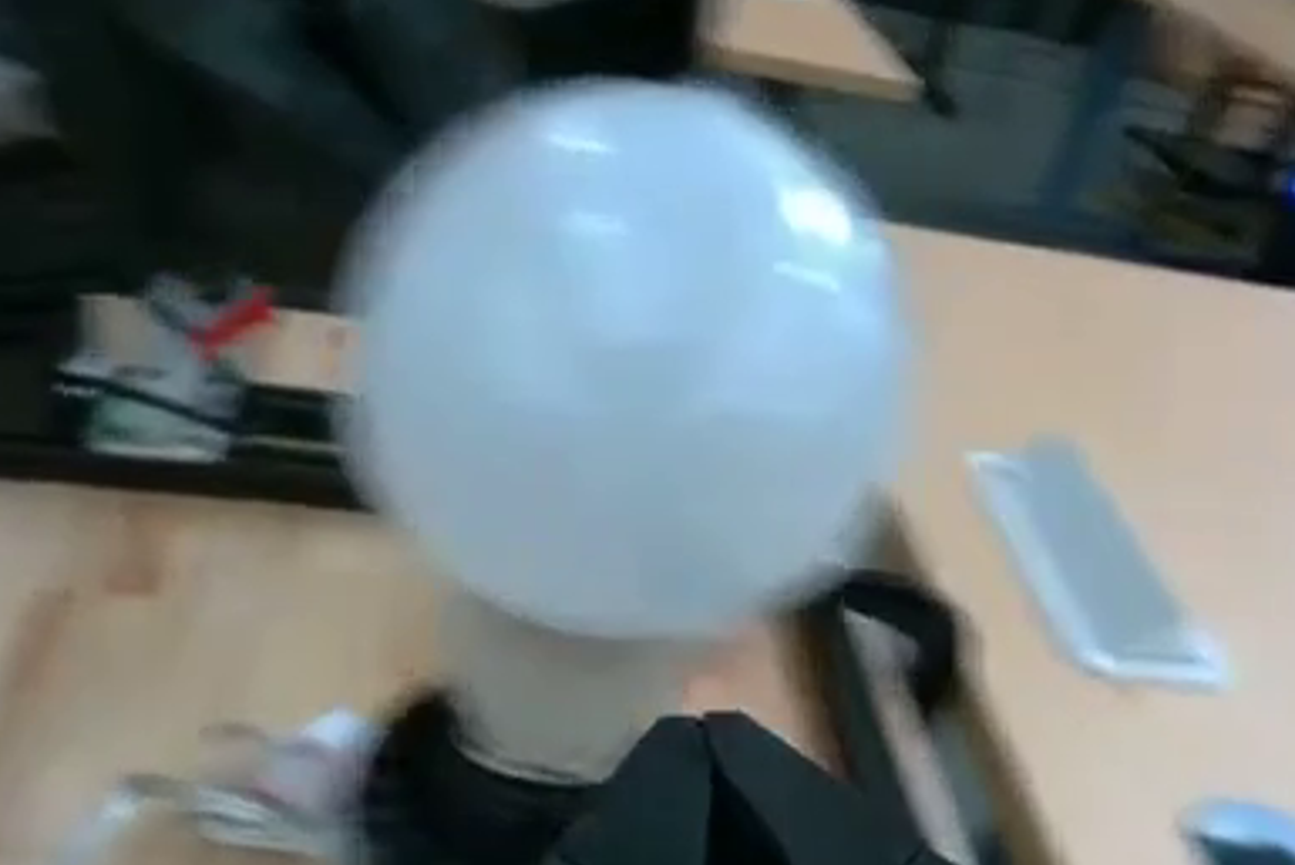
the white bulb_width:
5.6 centimetres
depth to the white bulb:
10.3 centimetres
